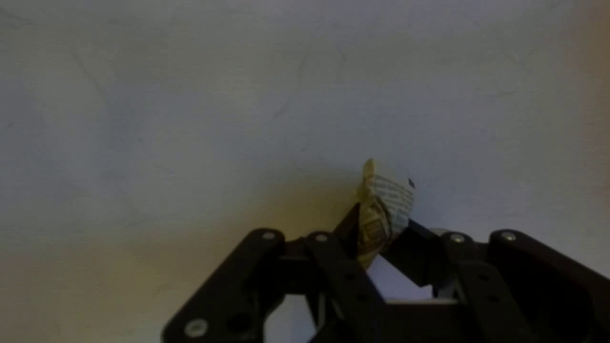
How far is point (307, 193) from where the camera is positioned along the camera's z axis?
0.164 metres

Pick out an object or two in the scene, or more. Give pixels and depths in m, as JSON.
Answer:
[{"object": "small crumpled printed wrapper", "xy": [391, 202], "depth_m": 0.137}]

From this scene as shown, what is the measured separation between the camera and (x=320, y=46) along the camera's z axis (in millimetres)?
145

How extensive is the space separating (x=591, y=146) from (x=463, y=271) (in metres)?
0.113

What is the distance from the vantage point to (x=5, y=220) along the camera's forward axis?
0.167m

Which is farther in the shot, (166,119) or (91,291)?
(91,291)

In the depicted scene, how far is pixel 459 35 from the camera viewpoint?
14.4 cm

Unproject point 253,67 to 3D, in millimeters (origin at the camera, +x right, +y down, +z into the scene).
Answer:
(-23, -44, 147)

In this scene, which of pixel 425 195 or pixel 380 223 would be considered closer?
pixel 380 223

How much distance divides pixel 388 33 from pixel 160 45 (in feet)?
0.307

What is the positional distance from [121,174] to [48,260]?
0.205 ft

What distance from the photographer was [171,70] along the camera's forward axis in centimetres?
14.7

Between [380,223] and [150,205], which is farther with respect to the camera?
[150,205]

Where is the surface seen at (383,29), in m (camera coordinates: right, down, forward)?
(0.031, -0.059, 0.143)

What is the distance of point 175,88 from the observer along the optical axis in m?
0.149

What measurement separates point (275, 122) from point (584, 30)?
134 mm

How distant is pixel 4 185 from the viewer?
0.162 metres

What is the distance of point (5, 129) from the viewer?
0.505 feet
